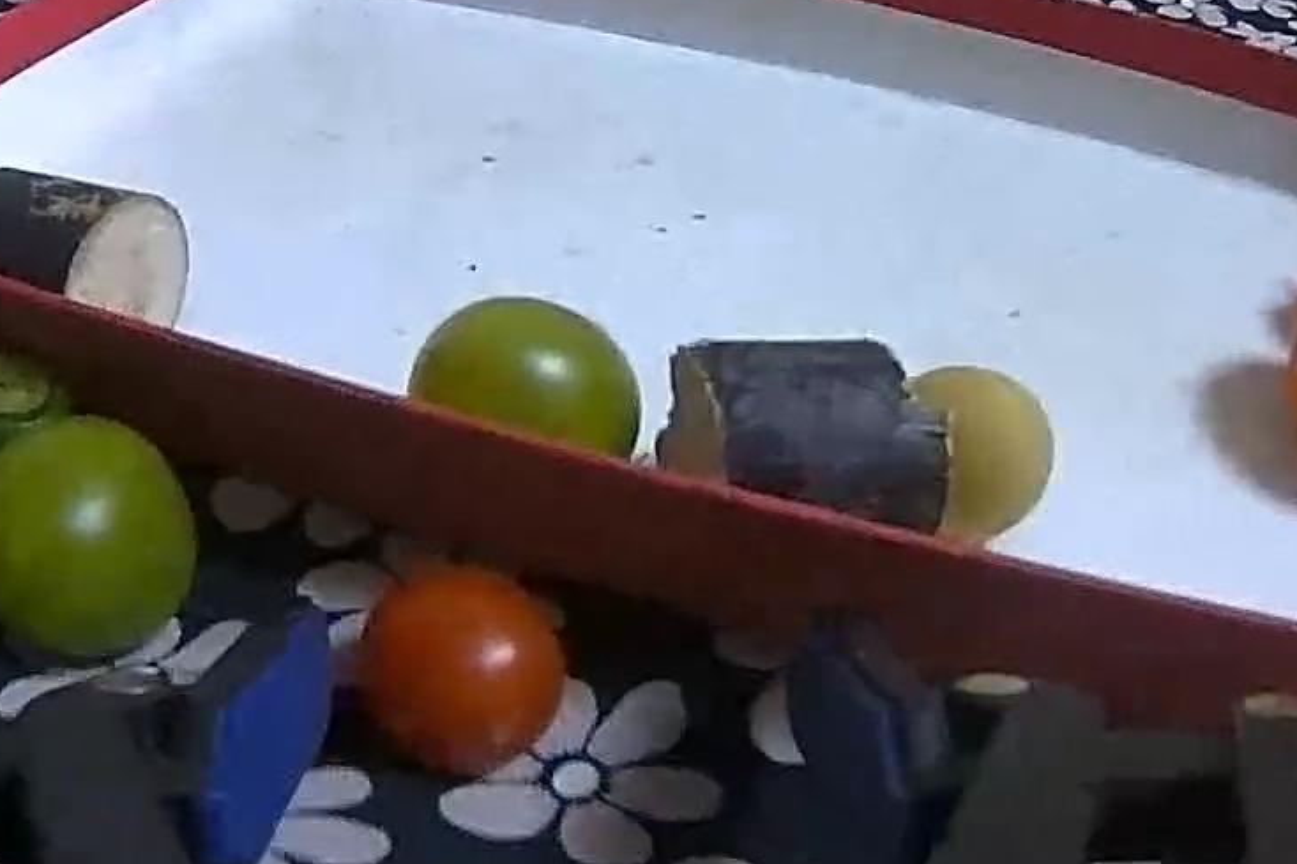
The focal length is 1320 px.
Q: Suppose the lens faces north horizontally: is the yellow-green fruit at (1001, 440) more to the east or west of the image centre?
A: east
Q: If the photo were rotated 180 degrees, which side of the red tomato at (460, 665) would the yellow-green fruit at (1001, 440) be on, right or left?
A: left
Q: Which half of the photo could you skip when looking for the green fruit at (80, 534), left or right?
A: right
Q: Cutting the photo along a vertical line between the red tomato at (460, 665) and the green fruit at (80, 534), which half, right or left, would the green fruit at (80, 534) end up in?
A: left
